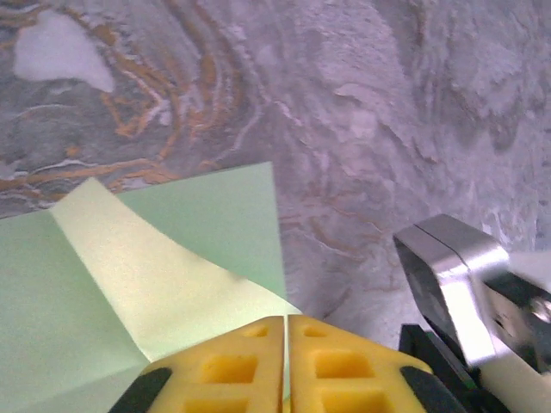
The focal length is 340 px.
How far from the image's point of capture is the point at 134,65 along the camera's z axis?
96 millimetres

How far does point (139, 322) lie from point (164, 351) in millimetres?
15

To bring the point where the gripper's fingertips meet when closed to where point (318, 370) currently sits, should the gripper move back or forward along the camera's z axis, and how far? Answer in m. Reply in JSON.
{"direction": "back", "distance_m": 0.024}

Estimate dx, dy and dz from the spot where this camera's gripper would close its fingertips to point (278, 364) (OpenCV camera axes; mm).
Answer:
(-2, -4, -28)

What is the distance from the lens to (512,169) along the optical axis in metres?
0.379

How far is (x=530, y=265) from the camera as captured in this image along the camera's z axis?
0.313ft

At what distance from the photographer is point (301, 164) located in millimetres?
146

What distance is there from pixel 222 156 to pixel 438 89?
0.184 meters

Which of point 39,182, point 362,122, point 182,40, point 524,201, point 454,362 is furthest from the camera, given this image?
point 524,201

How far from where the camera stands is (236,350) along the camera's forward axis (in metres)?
0.071

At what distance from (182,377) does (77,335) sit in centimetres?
4.9

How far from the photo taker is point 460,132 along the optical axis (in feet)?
0.869

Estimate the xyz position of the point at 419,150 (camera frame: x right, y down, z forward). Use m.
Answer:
(0.091, -0.037, 0.220)

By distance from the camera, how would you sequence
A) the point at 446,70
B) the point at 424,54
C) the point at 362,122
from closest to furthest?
the point at 362,122
the point at 424,54
the point at 446,70

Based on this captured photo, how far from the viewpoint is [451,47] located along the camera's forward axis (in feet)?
0.795

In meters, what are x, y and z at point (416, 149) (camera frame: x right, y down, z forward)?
(0.087, -0.037, 0.216)

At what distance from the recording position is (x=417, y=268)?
0.396 ft

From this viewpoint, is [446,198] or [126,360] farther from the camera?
[446,198]

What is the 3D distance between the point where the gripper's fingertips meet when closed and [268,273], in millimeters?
45

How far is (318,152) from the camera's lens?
0.153 meters

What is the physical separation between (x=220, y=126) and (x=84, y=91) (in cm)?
4.2

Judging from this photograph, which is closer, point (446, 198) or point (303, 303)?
point (303, 303)

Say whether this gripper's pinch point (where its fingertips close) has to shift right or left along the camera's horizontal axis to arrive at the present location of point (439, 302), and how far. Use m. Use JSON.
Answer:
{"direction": "right", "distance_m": 0.053}

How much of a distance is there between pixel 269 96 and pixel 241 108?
15 mm

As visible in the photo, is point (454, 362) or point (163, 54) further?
point (454, 362)

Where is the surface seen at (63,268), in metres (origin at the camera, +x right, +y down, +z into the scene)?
(-0.057, 0.016, 0.088)

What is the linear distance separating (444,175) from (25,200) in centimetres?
25.1
